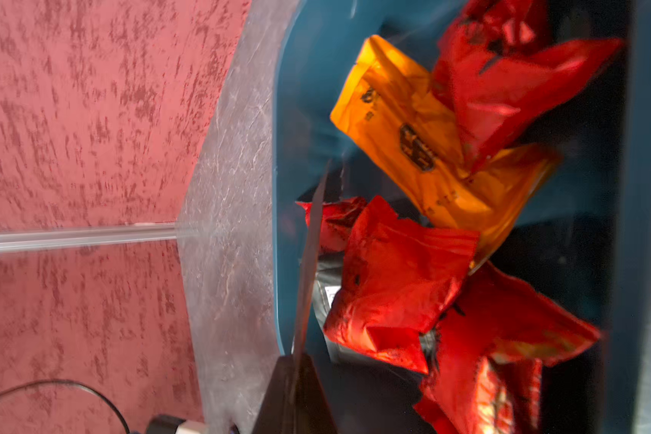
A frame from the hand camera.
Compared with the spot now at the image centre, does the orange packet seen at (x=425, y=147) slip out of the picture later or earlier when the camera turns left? earlier
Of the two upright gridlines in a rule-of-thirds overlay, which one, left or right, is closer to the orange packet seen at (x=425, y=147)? right
